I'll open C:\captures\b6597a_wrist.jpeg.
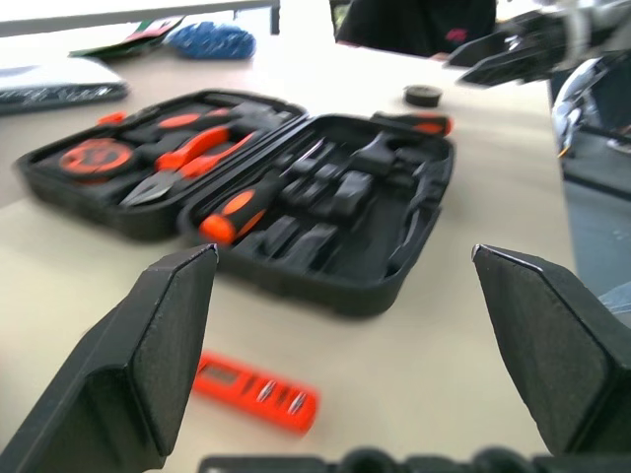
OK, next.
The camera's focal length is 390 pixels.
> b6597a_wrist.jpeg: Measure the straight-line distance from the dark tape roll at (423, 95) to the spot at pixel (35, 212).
464 mm
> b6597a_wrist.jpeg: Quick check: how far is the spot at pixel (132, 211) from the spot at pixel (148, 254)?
28 mm
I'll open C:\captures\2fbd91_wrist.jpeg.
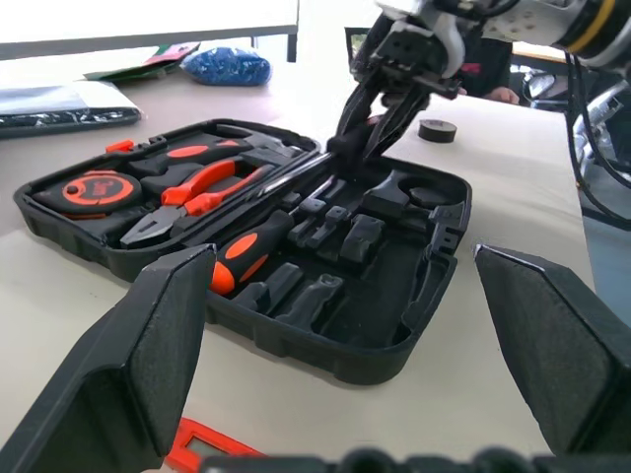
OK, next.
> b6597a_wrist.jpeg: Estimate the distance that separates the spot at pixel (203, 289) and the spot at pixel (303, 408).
87 mm
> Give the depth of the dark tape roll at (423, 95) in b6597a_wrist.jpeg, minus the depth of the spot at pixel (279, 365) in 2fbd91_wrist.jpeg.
331 mm
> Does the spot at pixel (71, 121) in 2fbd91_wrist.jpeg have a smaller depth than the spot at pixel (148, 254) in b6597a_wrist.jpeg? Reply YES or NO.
NO
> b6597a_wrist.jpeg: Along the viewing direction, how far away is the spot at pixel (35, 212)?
272 mm
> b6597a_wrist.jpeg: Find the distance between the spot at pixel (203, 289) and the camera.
93 mm
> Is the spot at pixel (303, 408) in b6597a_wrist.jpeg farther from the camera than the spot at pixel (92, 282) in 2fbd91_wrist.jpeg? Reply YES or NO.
NO
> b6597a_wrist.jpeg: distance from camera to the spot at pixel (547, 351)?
72 mm
